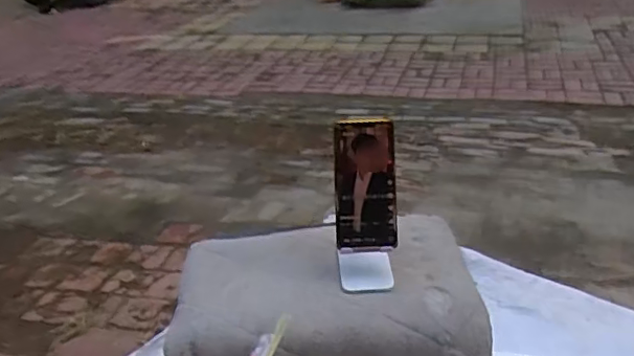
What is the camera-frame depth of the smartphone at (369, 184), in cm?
72.8
